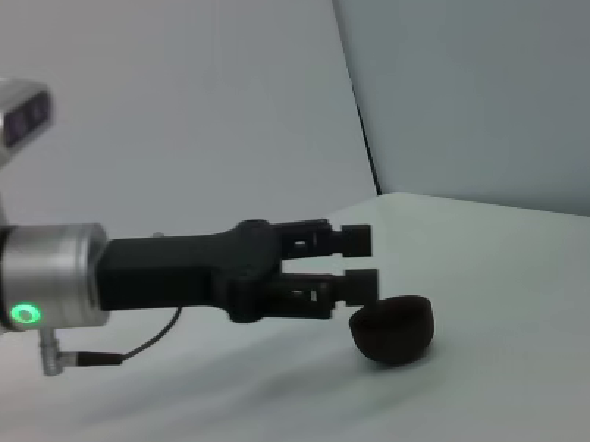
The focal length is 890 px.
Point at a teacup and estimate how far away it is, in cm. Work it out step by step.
Position in the image: (392, 331)
Edge pixels: (356, 341), (433, 322)
Apparent size = √((433 − 356)² + (341 − 322)²) = 79 px
Real size ≈ 4.7 cm
Depth = focal length × real size / apparent size = 890 × 4.7 / 79 = 52.9 cm
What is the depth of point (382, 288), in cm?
66.6
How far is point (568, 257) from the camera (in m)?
0.64
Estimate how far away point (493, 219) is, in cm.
77.7
